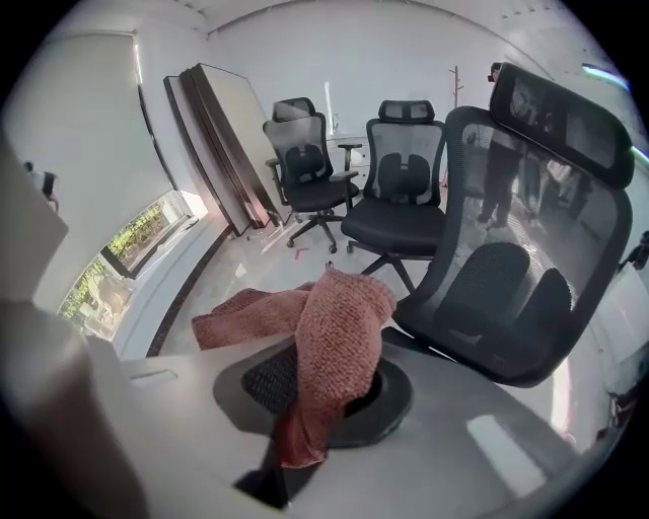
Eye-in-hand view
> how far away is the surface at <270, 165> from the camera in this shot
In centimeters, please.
~92.1 cm
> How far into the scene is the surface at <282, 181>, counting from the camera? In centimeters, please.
~128.9 cm
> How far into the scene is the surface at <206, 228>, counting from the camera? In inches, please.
~55.2 in
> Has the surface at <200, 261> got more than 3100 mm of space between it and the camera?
no
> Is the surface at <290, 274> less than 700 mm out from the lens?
no
